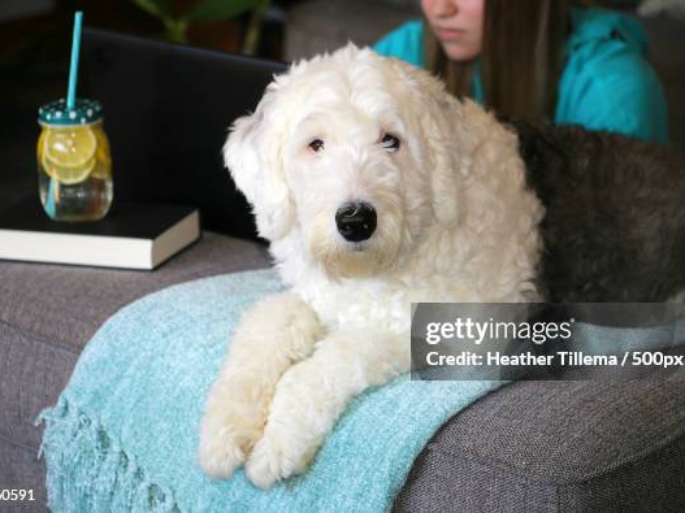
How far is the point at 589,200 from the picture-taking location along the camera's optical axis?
217cm

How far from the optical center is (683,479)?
1.77 metres

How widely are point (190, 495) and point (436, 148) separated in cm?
72

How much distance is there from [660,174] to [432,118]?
0.56 m

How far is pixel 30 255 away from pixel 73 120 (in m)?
0.31

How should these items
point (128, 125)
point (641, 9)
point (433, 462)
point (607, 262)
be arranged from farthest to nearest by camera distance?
point (641, 9) → point (128, 125) → point (607, 262) → point (433, 462)

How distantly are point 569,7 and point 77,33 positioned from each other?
4.16ft

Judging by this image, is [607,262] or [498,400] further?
[607,262]

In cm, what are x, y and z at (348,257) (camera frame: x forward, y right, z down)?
(181, 1, 0)

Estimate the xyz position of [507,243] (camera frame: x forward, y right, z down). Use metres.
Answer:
(2.06, 0.30, -0.02)

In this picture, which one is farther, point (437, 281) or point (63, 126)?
point (63, 126)

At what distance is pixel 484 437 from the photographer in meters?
1.70

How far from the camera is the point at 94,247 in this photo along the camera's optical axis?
238 cm

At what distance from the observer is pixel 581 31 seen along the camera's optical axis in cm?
289

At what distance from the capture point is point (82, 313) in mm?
2207

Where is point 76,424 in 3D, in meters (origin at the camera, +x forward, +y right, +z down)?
(2.08, -0.50, 0.31)

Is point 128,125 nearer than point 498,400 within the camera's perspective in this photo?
No

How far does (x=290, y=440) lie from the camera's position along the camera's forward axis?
1704 mm

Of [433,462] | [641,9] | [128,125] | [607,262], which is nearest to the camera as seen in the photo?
[433,462]

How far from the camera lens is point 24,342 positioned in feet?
7.23

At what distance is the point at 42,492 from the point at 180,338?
479 mm

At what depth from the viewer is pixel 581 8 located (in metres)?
2.98

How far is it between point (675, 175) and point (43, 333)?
1.28 metres
